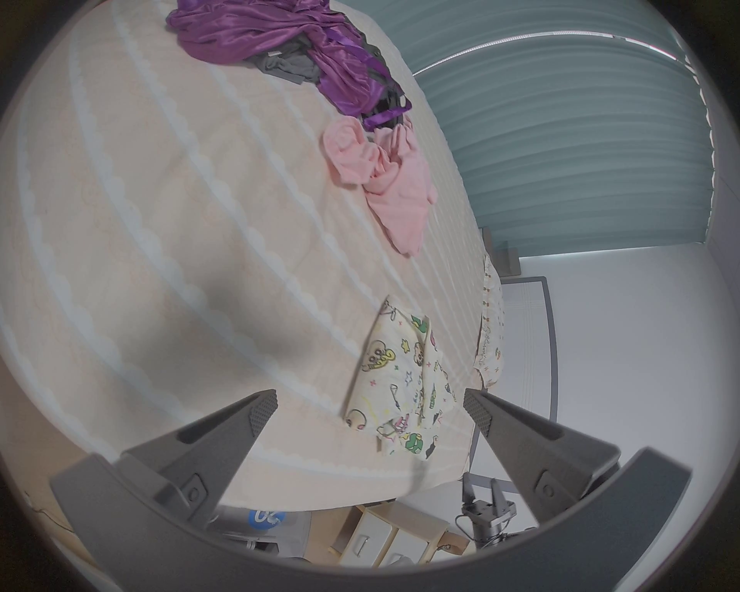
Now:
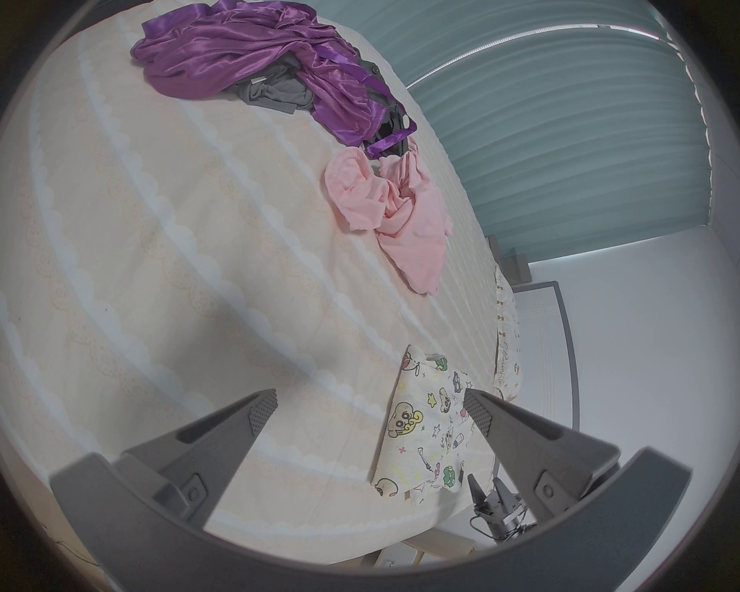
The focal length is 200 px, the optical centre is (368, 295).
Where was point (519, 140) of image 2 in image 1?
[520, 136]
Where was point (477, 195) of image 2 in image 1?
[474, 185]
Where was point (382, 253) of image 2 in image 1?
[369, 209]
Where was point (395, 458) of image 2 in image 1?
[365, 389]
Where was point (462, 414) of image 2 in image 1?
[436, 371]
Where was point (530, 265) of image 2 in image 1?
[520, 259]
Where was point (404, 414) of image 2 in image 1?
[376, 350]
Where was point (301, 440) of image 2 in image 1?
[279, 353]
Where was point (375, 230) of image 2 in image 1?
[363, 187]
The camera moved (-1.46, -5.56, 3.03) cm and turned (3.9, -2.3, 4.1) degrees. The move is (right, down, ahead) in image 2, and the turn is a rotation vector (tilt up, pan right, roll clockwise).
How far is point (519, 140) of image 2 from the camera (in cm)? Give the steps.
In image 1: (520, 136)
Lens distortion: too large to triangulate
Depth ≈ 85.4 cm
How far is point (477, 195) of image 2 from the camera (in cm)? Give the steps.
In image 1: (474, 185)
Lens distortion: too large to triangulate
Depth ≈ 126.5 cm
